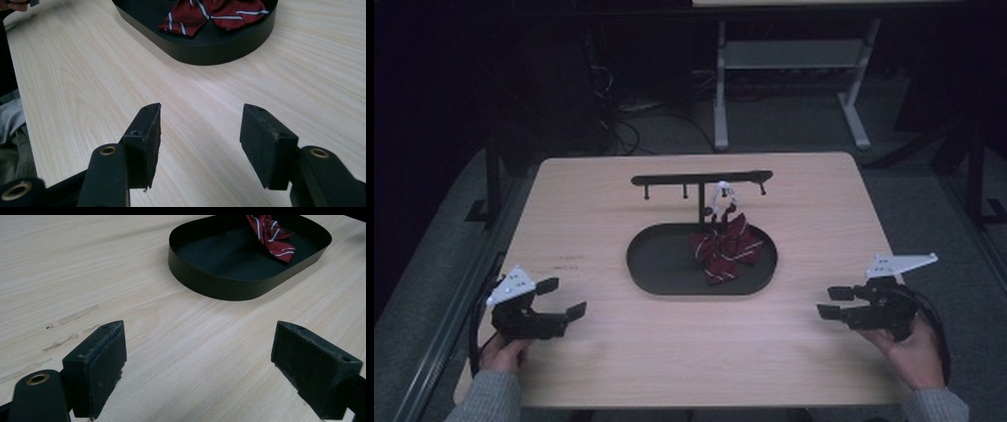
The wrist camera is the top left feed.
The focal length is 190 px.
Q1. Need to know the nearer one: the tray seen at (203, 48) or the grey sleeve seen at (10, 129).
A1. tray

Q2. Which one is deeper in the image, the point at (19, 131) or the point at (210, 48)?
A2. point at (19, 131)

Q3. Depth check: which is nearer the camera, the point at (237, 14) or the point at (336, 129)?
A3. point at (336, 129)

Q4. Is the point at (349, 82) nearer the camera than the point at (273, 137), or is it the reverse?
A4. point at (273, 137)

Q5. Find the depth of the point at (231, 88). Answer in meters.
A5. 0.191

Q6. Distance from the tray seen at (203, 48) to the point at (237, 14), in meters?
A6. 0.085

